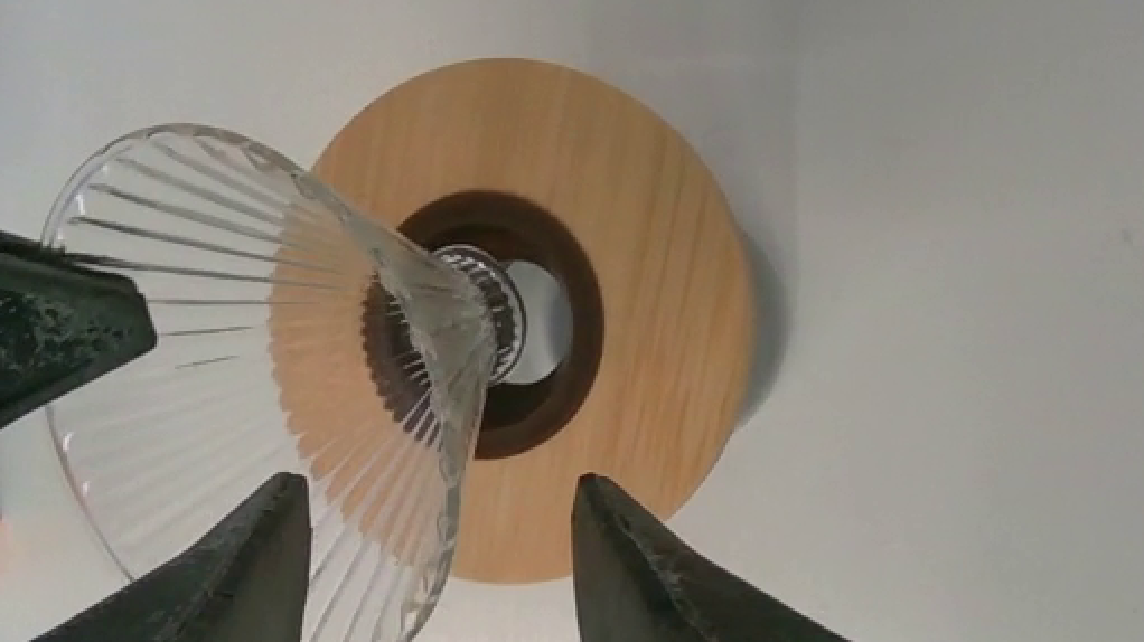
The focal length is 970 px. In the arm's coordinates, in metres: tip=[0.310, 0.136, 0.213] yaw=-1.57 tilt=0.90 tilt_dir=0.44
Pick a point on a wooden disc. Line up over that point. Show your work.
Wooden disc: pixel (518, 128)
Going straight down, the gripper lands at: (593, 430)
Offset right in the image ~ -0.018 m
Offset up in the image ~ 0.065 m
Image right, in the arm's axes = (cos(yaw), sin(yaw)) = (cos(-1.57), sin(-1.57)) = (0.001, -1.000)
Image up, in the arm's axes = (-sin(yaw), cos(yaw)) = (1.000, 0.001)
Move = offset right * image right + offset up * image up = -0.018 * (0.001, -1.000) + 0.065 * (1.000, 0.001) = (0.065, 0.018) m
Target = tip + move = (0.310, 0.136) + (0.065, 0.018) = (0.375, 0.154) m
Length of the move = sqrt(0.065**2 + 0.018**2) = 0.067 m
Already lined up (within 0.02 m)? 0.067 >= 0.02, so no
